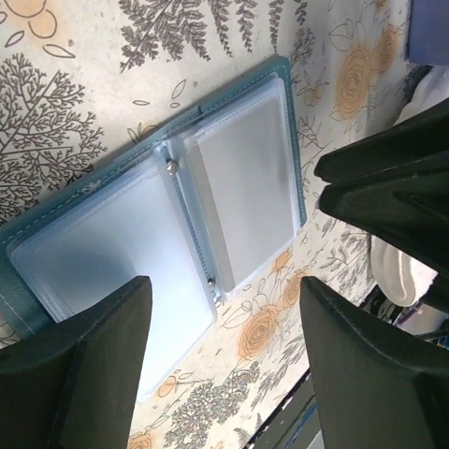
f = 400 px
1. Tell me whether the jaws would still fall short of the card holder near (185,215) once pushed 5 cm along their axis. Return a boolean.
False
2. Please say whether the card holder near (185,215) lies to the right of the robot's hand. Return a boolean.
False
